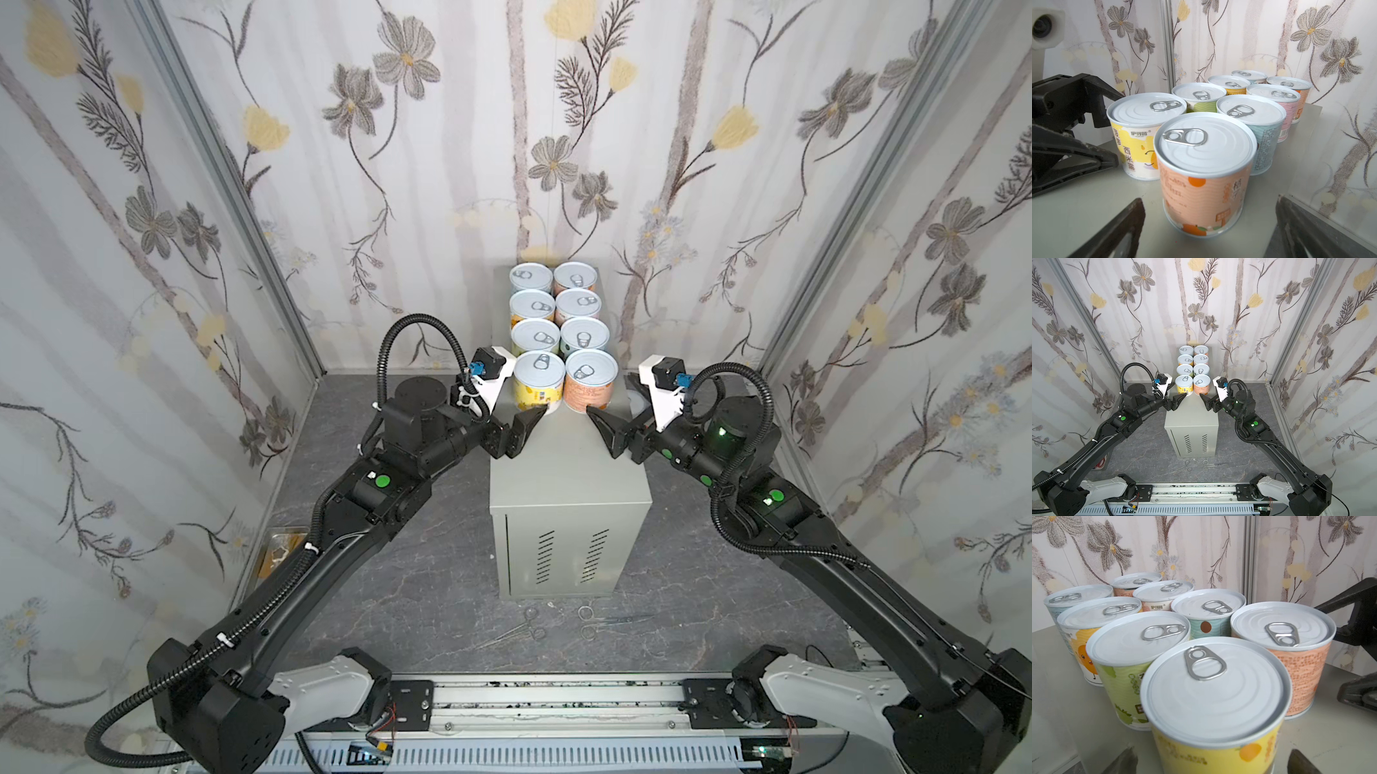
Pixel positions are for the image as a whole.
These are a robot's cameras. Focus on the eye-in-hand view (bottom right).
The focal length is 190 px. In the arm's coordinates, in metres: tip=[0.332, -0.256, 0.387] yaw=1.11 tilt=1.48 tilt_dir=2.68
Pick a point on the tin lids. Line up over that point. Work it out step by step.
Tin lids: at (1215, 687)
Spot straight below the gripper: (1208, 756)
Offset right in the image ≈ 0.005 m
Offset up in the image ≈ 0.016 m
Image right, in the arm's axes = (cos(yaw), sin(yaw)) = (cos(1.11), sin(1.11)) = (0.445, 0.896)
Image up, in the arm's axes = (-sin(yaw), cos(yaw)) = (-0.896, 0.445)
Move = offset right * image right + offset up * image up = 0.005 * (0.445, 0.896) + 0.016 * (-0.896, 0.445) = (-0.012, 0.012) m
New position = tip + move = (0.332, -0.256) + (-0.012, 0.012) = (0.320, -0.244) m
Length of the move = sqrt((-0.012)^2 + 0.012^2) = 0.017 m
Already lined up (within 0.02 m)? 0.017 < 0.02, so yes
